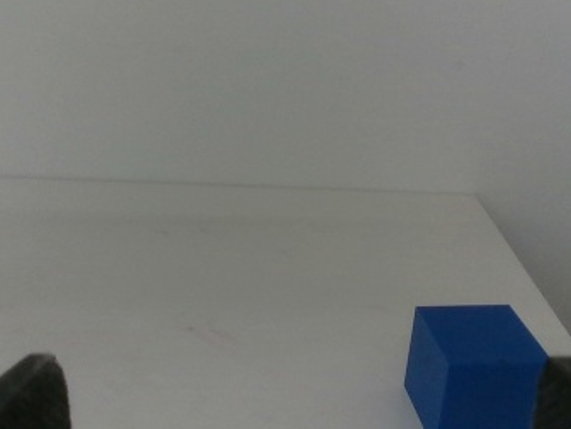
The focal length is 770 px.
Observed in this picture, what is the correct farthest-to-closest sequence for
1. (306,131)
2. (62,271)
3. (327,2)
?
(306,131) > (327,2) > (62,271)

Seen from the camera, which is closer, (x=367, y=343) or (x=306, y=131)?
(x=367, y=343)

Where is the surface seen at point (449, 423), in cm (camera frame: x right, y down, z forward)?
(7.8, 9.9, 37.2)

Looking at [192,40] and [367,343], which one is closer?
[367,343]

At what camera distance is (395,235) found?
1.975ft

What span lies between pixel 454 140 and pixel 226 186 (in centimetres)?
19.9

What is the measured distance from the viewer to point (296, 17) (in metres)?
0.610

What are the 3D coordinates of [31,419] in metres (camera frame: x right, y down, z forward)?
(-0.033, 0.026, 0.099)

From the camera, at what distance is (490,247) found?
59.4 centimetres

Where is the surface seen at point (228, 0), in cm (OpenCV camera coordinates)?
(-4.5, -16.8, 60.2)

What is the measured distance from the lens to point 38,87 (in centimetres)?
62.7

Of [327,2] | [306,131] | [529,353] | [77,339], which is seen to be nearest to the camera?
[529,353]

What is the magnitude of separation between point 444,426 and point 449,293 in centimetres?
16.2

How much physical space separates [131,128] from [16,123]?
0.096 metres

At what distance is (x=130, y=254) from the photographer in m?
0.546

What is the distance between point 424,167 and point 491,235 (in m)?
0.091

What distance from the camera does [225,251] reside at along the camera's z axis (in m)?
0.561

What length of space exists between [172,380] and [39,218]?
0.748 feet

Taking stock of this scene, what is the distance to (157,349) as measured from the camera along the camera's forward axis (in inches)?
17.44

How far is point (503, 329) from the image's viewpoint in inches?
15.26

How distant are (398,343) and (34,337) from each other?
214 mm

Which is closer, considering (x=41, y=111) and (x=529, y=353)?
(x=529, y=353)

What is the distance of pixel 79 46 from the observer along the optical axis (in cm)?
61.4
